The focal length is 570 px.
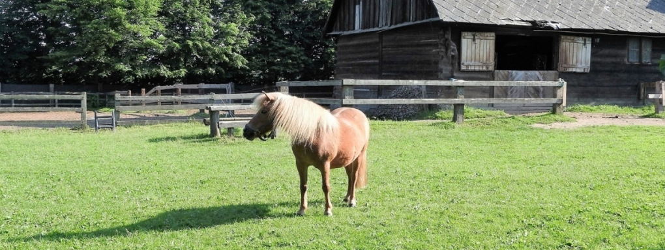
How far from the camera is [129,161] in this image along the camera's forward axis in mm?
9703

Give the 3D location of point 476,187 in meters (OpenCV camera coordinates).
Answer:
(1.80, 0.79, 7.14)

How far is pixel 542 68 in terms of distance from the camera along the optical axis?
26.1 metres

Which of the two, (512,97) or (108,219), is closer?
(108,219)

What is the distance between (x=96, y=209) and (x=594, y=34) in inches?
731

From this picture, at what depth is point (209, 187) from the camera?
7516 millimetres

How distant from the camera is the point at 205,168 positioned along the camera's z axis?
8875 mm

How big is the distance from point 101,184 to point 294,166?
2824 mm

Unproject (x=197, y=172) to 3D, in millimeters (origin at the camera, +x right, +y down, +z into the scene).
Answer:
(-2012, 716, 8531)

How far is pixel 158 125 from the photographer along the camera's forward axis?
15.8 m

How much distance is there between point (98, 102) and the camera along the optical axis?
91.5ft

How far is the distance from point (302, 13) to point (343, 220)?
95.3 feet

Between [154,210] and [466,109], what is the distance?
12384 millimetres

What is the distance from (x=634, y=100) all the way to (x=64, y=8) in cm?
2505

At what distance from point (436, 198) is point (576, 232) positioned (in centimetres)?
173

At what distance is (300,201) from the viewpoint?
6672mm

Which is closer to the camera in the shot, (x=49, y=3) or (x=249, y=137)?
(x=249, y=137)

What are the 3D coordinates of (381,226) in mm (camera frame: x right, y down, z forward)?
(482, 992, 5586)

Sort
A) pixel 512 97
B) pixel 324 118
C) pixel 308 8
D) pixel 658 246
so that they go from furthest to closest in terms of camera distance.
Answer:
pixel 308 8
pixel 512 97
pixel 324 118
pixel 658 246

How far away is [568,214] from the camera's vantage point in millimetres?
5801

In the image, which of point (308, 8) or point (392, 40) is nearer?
point (392, 40)

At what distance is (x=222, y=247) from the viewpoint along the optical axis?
5.02 metres

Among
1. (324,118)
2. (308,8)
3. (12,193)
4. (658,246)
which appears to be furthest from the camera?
(308,8)
